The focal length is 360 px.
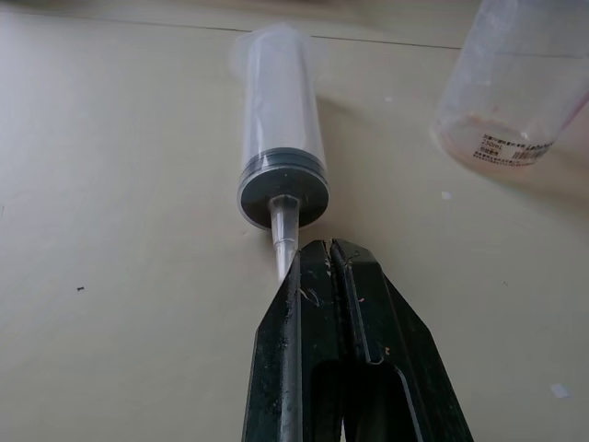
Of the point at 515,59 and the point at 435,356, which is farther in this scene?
the point at 515,59

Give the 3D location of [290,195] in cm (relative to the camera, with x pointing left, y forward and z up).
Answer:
(0.2, 14.1, 1.0)

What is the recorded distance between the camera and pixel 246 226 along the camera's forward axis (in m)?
0.166

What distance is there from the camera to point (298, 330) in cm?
6.2

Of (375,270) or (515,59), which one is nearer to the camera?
(375,270)

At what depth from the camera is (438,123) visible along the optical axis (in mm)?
221

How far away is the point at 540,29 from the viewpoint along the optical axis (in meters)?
0.158

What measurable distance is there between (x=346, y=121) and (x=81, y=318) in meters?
0.179

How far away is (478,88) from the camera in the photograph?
183mm

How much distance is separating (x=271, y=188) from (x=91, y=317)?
81 millimetres

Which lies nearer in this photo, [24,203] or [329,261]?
[329,261]

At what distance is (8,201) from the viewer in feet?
0.533

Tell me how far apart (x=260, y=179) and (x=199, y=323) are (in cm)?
5.8

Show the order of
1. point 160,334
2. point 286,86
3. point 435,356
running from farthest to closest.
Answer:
1. point 286,86
2. point 160,334
3. point 435,356

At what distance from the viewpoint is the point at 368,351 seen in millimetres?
59

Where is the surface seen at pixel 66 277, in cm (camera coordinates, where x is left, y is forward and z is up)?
(9.0, 14.0, -2.2)

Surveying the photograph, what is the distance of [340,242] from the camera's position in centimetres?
8.7

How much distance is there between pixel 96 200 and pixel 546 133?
229 mm

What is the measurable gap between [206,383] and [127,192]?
0.099 m

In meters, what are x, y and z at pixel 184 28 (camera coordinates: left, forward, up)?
(0.090, 0.291, 0.158)

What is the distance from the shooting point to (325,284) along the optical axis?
7.2 centimetres

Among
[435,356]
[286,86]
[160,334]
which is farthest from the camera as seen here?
[286,86]

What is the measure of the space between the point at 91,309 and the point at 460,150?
7.99 inches
